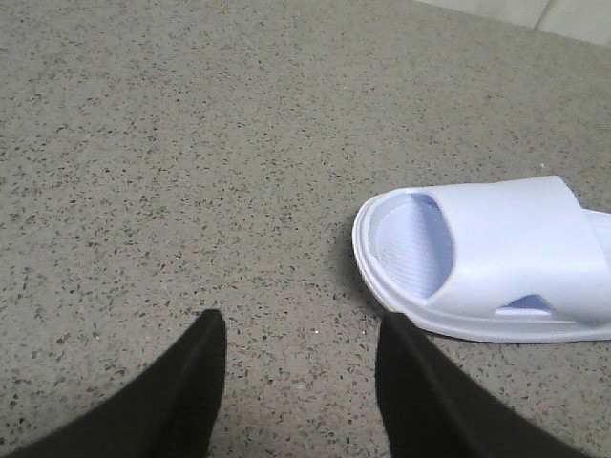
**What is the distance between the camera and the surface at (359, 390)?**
23.3 centimetres

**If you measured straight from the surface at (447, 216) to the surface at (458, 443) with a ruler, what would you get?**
20.2 centimetres

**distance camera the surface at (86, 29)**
36.6 centimetres

